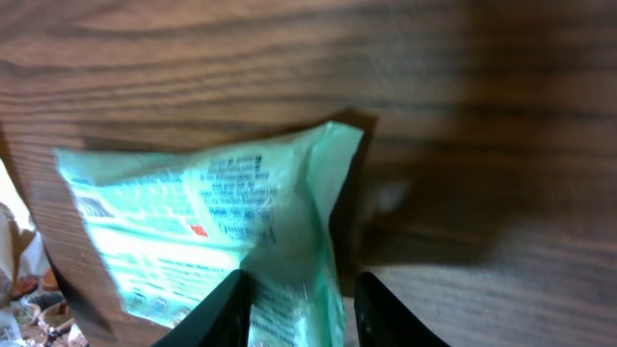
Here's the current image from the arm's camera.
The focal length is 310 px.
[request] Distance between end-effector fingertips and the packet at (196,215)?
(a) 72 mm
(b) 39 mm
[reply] b
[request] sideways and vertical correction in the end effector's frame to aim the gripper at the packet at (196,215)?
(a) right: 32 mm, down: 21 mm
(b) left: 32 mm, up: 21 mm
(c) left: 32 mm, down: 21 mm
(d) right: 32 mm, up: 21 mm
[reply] b
